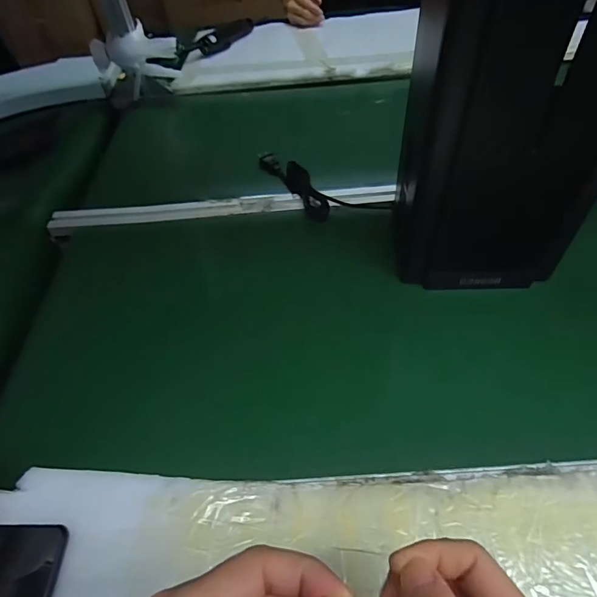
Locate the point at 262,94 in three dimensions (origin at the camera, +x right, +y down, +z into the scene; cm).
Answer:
(-7.9, -44.7, 92.4)

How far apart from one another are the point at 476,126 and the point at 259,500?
0.39 m

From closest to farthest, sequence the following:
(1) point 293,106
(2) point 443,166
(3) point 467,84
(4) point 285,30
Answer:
(3) point 467,84, (2) point 443,166, (1) point 293,106, (4) point 285,30

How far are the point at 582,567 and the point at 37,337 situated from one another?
0.63m

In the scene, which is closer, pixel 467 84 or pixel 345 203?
pixel 467 84

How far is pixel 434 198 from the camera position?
0.45m

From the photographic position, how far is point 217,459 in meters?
0.72

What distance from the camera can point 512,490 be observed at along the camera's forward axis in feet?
1.22

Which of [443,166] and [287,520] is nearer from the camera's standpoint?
[287,520]

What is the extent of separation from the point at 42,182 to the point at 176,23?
5.990ft

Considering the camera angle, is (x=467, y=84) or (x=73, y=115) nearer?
(x=467, y=84)

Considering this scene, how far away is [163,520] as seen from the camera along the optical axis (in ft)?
1.24

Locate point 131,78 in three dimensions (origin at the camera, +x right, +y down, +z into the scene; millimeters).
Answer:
(-360, -476, 911)

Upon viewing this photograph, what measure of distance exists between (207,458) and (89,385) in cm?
23.1

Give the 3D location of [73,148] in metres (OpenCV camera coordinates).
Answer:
(-0.446, -0.299, 0.837)

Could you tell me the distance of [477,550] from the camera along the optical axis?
210mm

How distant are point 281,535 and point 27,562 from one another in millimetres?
286

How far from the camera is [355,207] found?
0.64 m

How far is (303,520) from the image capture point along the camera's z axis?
1.209 feet

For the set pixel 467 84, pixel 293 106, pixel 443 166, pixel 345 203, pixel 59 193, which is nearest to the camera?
pixel 467 84

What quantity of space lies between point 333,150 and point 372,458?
593 millimetres

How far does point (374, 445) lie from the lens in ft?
2.47

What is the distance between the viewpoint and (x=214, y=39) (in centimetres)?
106.1
